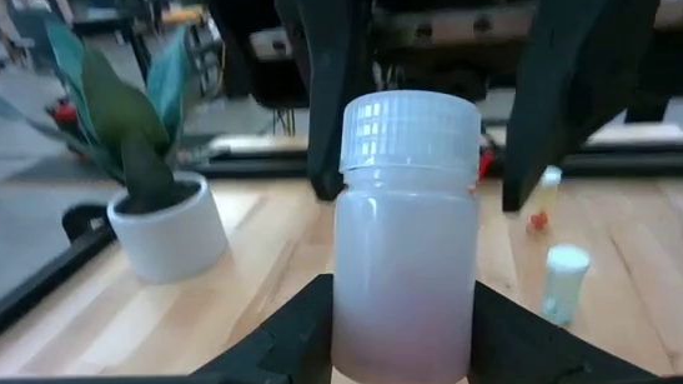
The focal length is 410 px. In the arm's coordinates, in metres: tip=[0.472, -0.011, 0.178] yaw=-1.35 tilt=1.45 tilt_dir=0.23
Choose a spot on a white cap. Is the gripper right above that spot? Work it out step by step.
White cap: at (412, 129)
Going straight down, the gripper lands: below the picture
Error right in the picture: about 0.004 m
Error up in the picture: about -0.010 m, after correcting for the viewing angle (in raw pixels, the point is above the landing spot)
Picture right, in the arm's axes = (cos(yaw), sin(yaw)) = (cos(-1.35), sin(-1.35)) = (0.219, -0.976)
Picture up, in the arm's axes = (-sin(yaw), cos(yaw)) = (0.976, 0.219)
Move = error right * picture right + error up * picture up = 0.004 * (0.219, -0.976) + (-0.010) * (0.976, 0.219) = (-0.009, -0.006) m
Goal = tip + move = (0.472, -0.011) + (-0.009, -0.006) = (0.463, -0.017) m
Distance to move = sqrt((-0.009)^2 + (-0.006)^2) = 0.011 m
Lined up (within 0.02 m)? 0.011 < 0.02, so yes
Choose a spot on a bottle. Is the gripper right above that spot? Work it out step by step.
Bottle: at (407, 205)
Going straight down, the gripper lands: below the picture
Error right in the picture: about 0.001 m
Error up in the picture: about -0.018 m, after correcting for the viewing angle (in raw pixels, the point is above the landing spot)
Picture right, in the arm's axes = (cos(yaw), sin(yaw)) = (cos(-1.35), sin(-1.35)) = (0.219, -0.976)
Picture up, in the arm's axes = (-sin(yaw), cos(yaw)) = (0.976, 0.219)
Move = error right * picture right + error up * picture up = 0.001 * (0.219, -0.976) + (-0.018) * (0.976, 0.219) = (-0.017, -0.005) m
Goal = tip + move = (0.472, -0.011) + (-0.017, -0.005) = (0.455, -0.016) m
Distance to move = sqrt((-0.017)^2 + (-0.005)^2) = 0.018 m
Lined up (within 0.02 m)? 0.018 < 0.02, so yes
